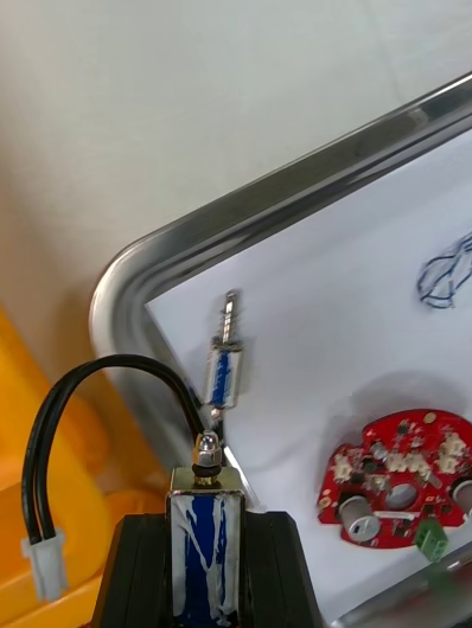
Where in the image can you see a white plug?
[48, 563]

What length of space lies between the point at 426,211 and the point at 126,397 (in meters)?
0.166

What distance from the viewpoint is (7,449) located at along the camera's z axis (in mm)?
217

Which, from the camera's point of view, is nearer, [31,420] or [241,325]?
[31,420]

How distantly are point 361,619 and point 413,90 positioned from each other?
27.9 cm

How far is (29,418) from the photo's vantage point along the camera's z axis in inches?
5.83

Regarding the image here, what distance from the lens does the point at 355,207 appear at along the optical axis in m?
0.222

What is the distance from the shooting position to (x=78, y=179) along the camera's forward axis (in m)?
0.198

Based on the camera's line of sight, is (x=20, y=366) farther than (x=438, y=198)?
No

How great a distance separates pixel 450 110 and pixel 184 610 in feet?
0.652

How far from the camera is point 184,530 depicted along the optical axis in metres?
0.093

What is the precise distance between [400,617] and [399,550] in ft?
0.110

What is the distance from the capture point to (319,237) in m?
0.222

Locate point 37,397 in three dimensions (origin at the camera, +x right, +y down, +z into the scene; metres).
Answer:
(-0.065, 0.027, 0.149)

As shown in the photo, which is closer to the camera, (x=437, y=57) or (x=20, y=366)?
(x=20, y=366)

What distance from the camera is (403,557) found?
27.0 cm

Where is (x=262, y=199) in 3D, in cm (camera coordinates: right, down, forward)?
(1.1, -4.6, 18.7)

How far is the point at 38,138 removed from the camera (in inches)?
7.54
